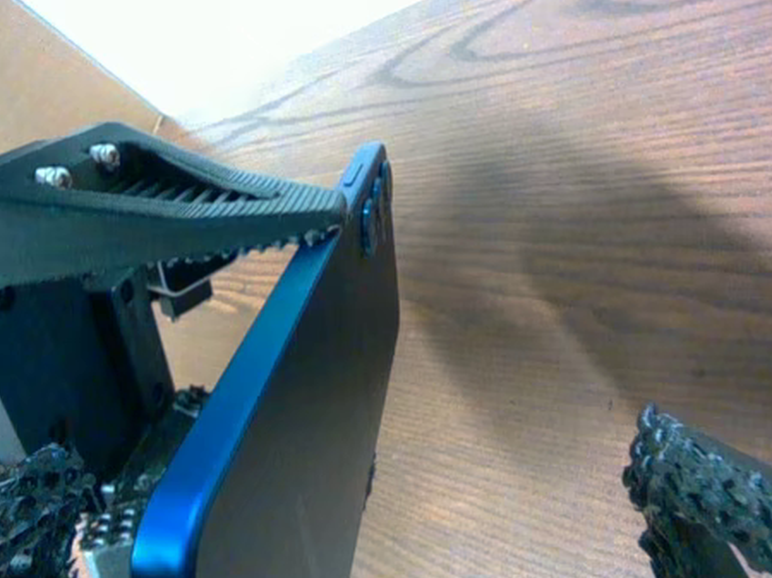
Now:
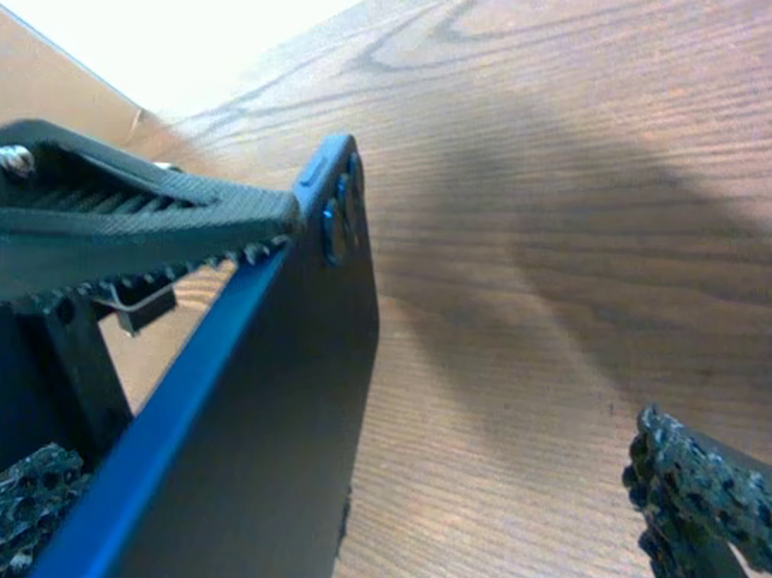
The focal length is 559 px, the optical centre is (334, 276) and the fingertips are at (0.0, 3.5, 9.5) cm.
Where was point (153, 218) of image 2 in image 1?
[228, 206]
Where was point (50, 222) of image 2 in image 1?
[145, 206]
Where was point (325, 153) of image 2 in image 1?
[361, 158]
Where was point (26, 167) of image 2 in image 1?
[114, 162]
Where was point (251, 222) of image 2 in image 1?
[310, 212]
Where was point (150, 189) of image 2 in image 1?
[218, 184]
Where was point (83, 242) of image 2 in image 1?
[173, 224]
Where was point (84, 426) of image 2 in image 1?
[139, 396]
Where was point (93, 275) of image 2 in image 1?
[178, 251]
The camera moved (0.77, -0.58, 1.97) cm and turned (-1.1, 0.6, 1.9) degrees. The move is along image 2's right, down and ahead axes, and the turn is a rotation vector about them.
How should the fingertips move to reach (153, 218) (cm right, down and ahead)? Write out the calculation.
In image 1: (228, 206)
Lens distortion: small
With the camera's turn undone = (228, 206) rotated by (1.1, -0.6, -1.9) degrees = (219, 199)
Shift in x = 219 - 153 = 66 px
Pixels from centre = 219 - 334 = -115 px
Depth = (focal length * move right - pixels from centre * move ahead) / shift = (559 * 0.77 - (-115) * 1.97) / 66 = (430.43 - (-226.55)) / 66 = 656.98 / 66 = 10.0 cm
Right of the camera = (x - centre x) * depth / focal length = (153 - 334) * 10.0 / 559 = -3.2 cm
Down from the camera = (y - centre y) * depth / focal length = (218 - 276) * 10.0 / 559 = -1.0 cm
From the fingertips = (right, down, depth) - fingertips = (-3.2, -1.0, 10.0) - (0.0, 3.5, 9.5) = (-3.2, -4.5, 0.5) cm
Is that point where the fingertips would close? no
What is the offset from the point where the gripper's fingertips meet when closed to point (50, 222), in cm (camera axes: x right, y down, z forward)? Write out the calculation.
In image 1: (145, 206)
Lens distortion: small
With the camera's turn undone = (145, 206) rotated by (1.1, -0.6, -1.9) degrees = (136, 201)
Shift in x = 136 - 50 = 86 px
Pixels from centre = 136 - 334 = -198 px
Depth = (focal length * move right - pixels from centre * move ahead) / shift = (559 * 0.77 - (-198) * 1.97) / 86 = (430.43 - (-390.06)) / 86 = 820.49 / 86 = 9.5 cm
Right of the camera = (x - centre x) * depth / focal length = (50 - 334) * 9.5 / 559 = -4.8 cm
Down from the camera = (y - centre y) * depth / focal length = (222 - 276) * 9.5 / 559 = -0.9 cm
From the fingertips = (right, down, depth) - fingertips = (-4.8, -0.9, 9.5) - (0.0, 3.5, 9.5) = (-4.8, -4.4, 0.0) cm
Is that point where the fingertips would close? no
